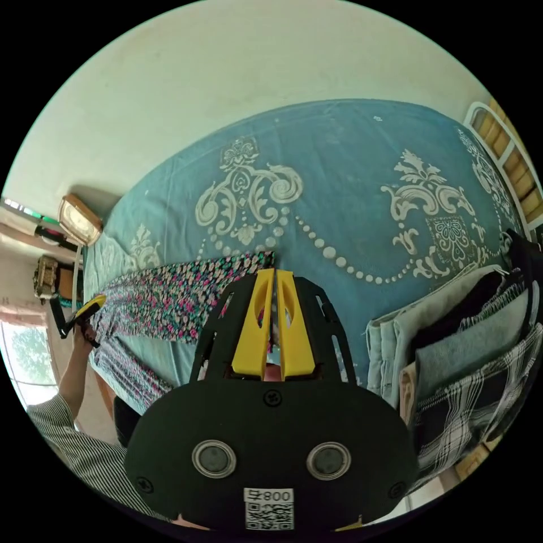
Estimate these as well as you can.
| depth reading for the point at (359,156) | 29 centimetres |
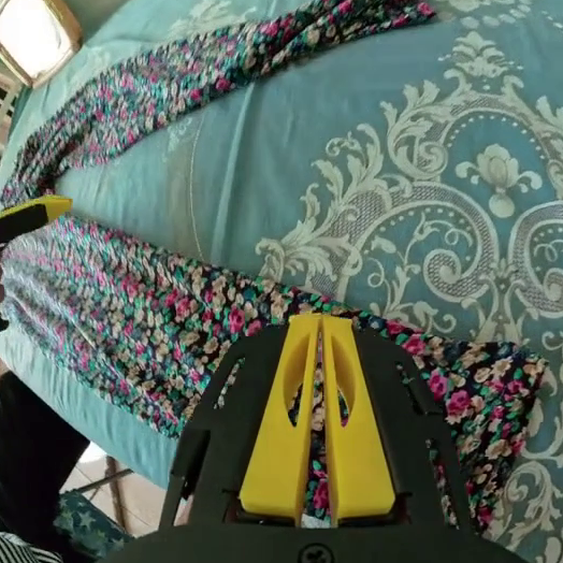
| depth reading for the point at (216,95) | 38 centimetres |
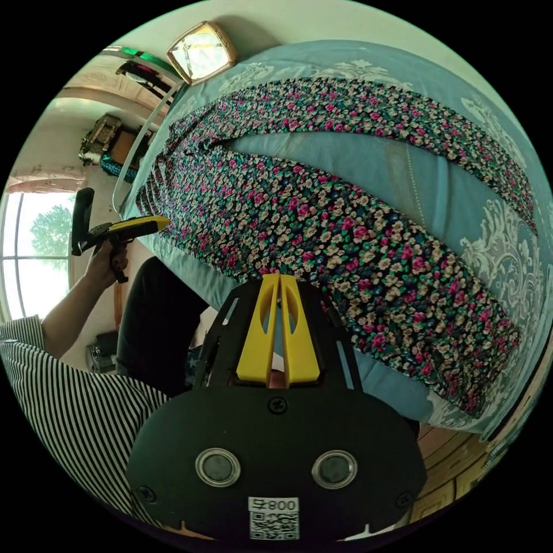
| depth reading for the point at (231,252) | 21 centimetres |
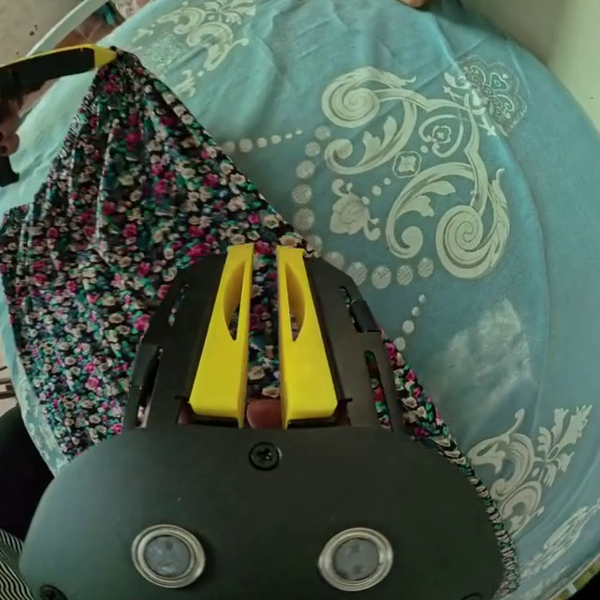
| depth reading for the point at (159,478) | 4 centimetres |
